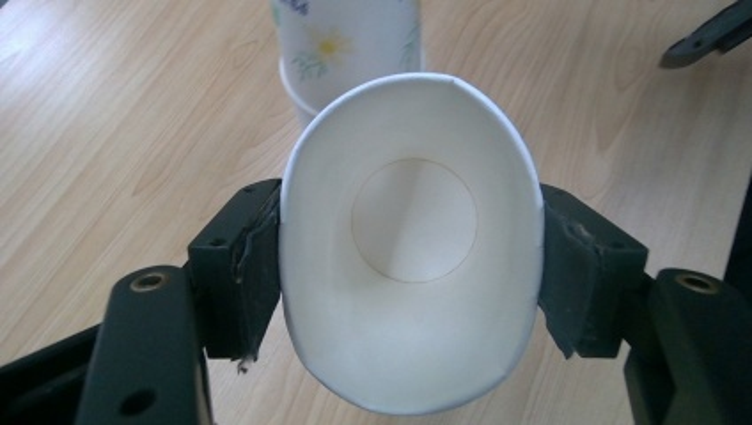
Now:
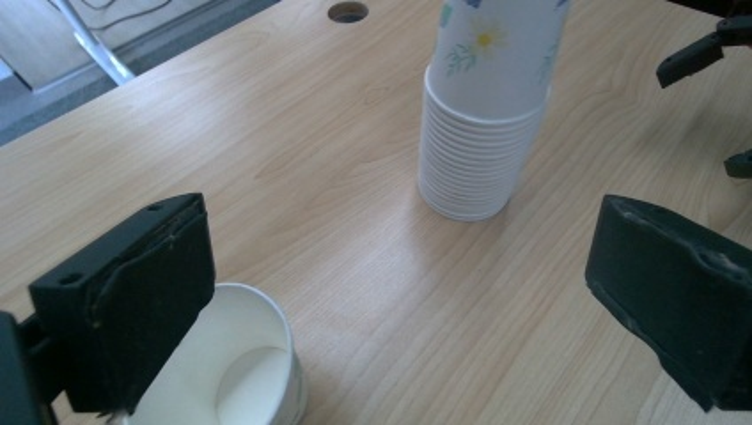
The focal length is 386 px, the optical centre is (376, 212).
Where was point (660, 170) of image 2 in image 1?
[553, 88]
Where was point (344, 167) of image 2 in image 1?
[231, 158]
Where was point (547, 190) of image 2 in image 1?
hidden
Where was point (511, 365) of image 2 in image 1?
hidden
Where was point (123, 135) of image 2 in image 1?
out of view
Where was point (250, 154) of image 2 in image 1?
[118, 166]
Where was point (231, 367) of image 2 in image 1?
hidden
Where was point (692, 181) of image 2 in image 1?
[583, 94]
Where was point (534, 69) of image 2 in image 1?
[396, 61]
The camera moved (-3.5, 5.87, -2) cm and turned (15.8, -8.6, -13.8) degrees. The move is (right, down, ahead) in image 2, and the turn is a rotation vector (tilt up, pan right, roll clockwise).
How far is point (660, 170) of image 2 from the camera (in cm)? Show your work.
In image 1: (553, 88)
Lens distortion: small
Corrected for the turn = (553, 88) rotated by (-15.8, 8.6, 13.8) degrees = (634, 246)
Parallax in y = 246 - 170 = 76 px
Pixels from centre = 246 - 212 = 34 px
Depth = (focal length * move down - pixels from centre * move ahead) / parallax = (386 * 5.87 - 34 * (-2)) / 76 = (2265.82 - (-68)) / 76 = 2333.82 / 76 = 30.7 cm
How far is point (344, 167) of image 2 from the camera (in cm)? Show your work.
In image 1: (231, 158)
Lens distortion: small
Corrected for the turn = (231, 158) rotated by (-15.8, 8.6, 13.8) degrees = (298, 240)
Parallax in y = 240 - 167 = 73 px
Pixels from centre = 240 - 212 = 28 px
Depth = (focal length * move down - pixels from centre * move ahead) / parallax = (386 * 5.87 - 28 * (-2)) / 73 = (2265.82 - (-56)) / 73 = 2321.82 / 73 = 31.8 cm
